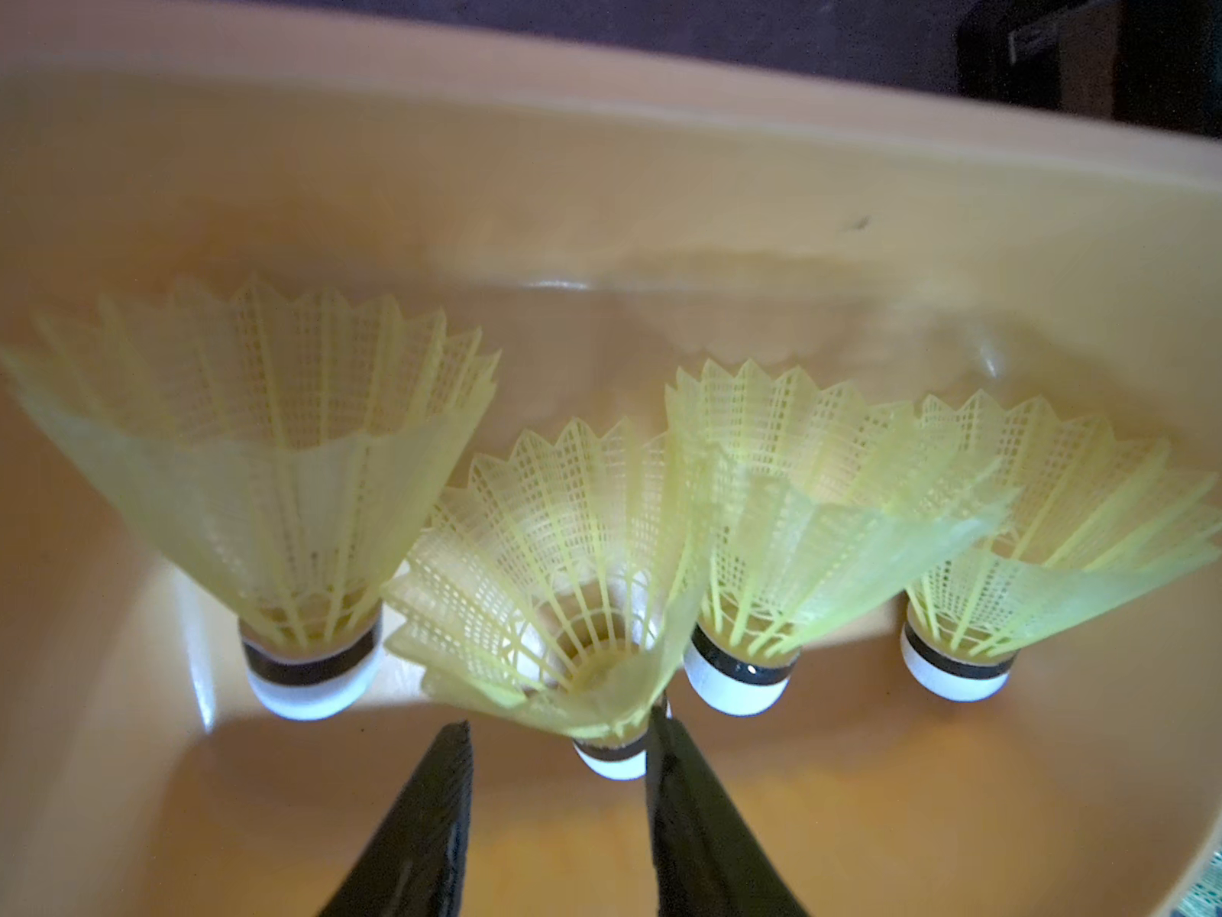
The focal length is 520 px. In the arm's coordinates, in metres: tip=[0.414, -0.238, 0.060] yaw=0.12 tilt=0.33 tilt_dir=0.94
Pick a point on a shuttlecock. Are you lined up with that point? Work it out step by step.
Shuttlecock: at (1113, 523)
Spot straight below the gripper: (523, 625)
Offset right in the image ≈ 0.134 m
Offset up in the image ≈ 0.028 m
Image right, in the arm's axes = (cos(yaw), sin(yaw)) = (cos(0.12), sin(0.12)) = (0.993, 0.120)
Image up, in the arm's axes = (-sin(yaw), cos(yaw)) = (-0.120, 0.993)
Move = offset right × image right + offset up × image up = 0.134 × (0.993, 0.120) + 0.028 × (-0.120, 0.993) = (0.130, 0.044) m
Target = tip + move = (0.414, -0.238) + (0.130, 0.044) = (0.544, -0.194) m
Distance to move = √(0.130² + 0.044²) = 0.137 m
Lined up (within 0.02 m)? 0.137 ≥ 0.02, so no
